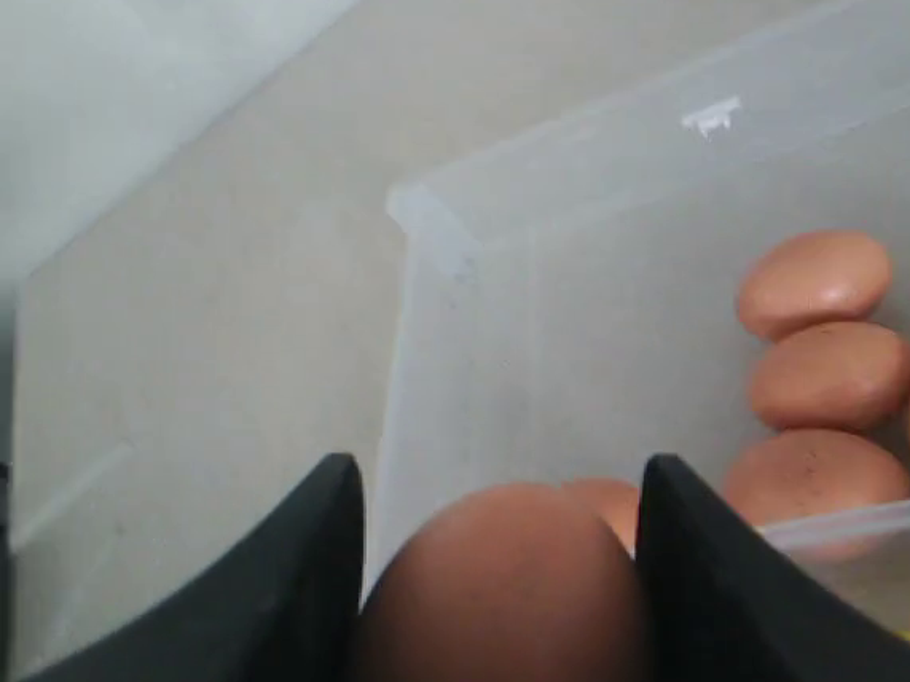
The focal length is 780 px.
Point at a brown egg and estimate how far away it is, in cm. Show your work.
Location: (819, 278)
Edges: (800, 234), (822, 321)
Apparent size = sqrt((822 - 800)^2 + (321 - 234)^2) = 90 px
Physical size ≈ 3.8 cm
Distance = focal length * physical size / apparent size = 780 * 3.8 / 90 = 32.9 cm
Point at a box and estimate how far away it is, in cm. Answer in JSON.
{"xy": [571, 343], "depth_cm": 39.8}
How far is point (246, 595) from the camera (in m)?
0.079
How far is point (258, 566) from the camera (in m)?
0.084
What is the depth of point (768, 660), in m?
0.069
